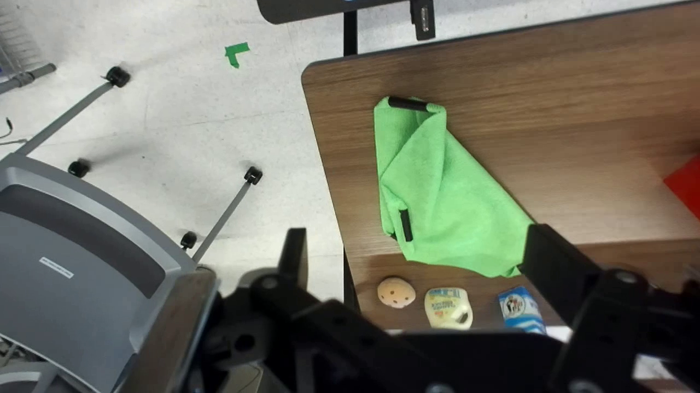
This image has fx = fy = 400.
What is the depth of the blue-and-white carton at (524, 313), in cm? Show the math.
Actual size ≈ 5.0 cm
Edge pixels: (503, 321), (538, 308)
Size in pixels = sqrt((538 - 503)^2 + (321 - 308)^2) = 37 px
Depth = focal length * actual size / size in pixels = 400 * 5.0 / 37 = 54.1 cm
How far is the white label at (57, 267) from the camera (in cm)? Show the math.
Actual size ≈ 7.8 cm
Edge pixels: (40, 258), (72, 276)
Size in pixels = sqrt((72 - 40)^2 + (276 - 258)^2) = 37 px
Depth = focal length * actual size / size in pixels = 400 * 7.8 / 37 = 84.3 cm
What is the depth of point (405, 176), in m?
0.501
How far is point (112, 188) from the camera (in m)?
1.630
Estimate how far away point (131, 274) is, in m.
0.986
